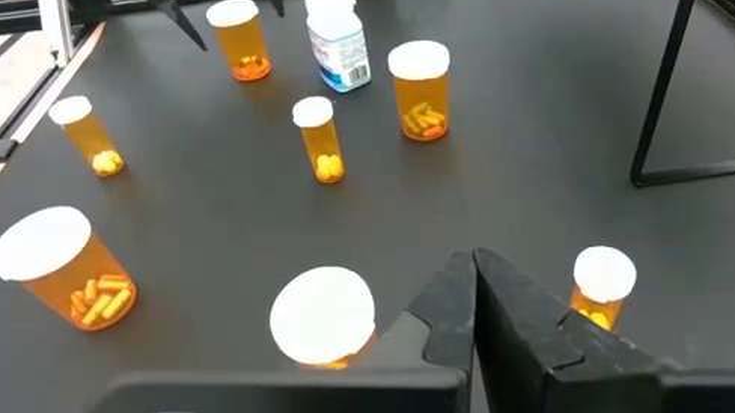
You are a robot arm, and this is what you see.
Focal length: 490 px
Which of the cap at (321,314) or the white bottle at (335,24) would a wiper moving downward from the image's top border reach sooner? The white bottle.
With y pointing up, when moving the mouse from the white bottle at (335,24) to the cap at (321,314), is the vertical offset negative or positive? Negative.
